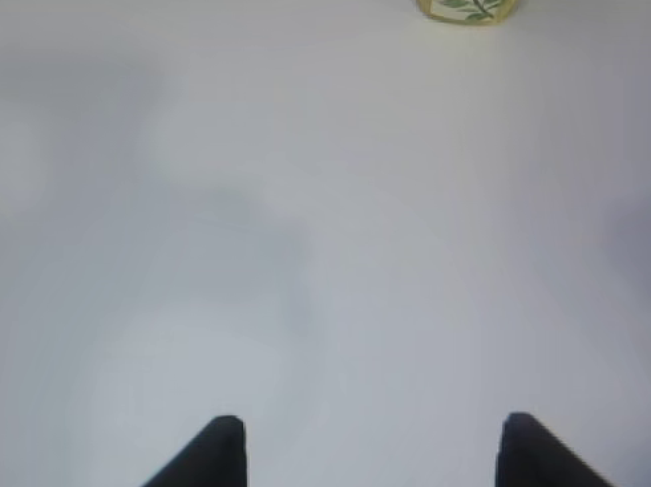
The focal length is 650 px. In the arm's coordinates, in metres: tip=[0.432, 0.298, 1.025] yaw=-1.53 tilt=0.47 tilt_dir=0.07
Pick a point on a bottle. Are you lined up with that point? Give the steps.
Bottle: pixel (455, 11)
Where the gripper would land: (370, 391)
Offset right in the picture ≈ 0.046 m
Offset up in the picture ≈ 0.221 m
Picture right, in the arm's axes = (cos(yaw), sin(yaw)) = (cos(-1.53), sin(-1.53)) = (0.041, -0.999)
Picture up, in the arm's axes = (-sin(yaw), cos(yaw)) = (0.999, 0.041)
Move = offset right * picture right + offset up * picture up = 0.046 * (0.041, -0.999) + 0.221 * (0.999, 0.041) = (0.223, -0.037) m
Target = tip + move = (0.432, 0.298) + (0.223, -0.037) = (0.655, 0.261) m
Length of the move = sqrt(0.223^2 + (-0.037)^2) = 0.226 m
Lined up (within 0.02 m)? 0.226 >= 0.02, so no
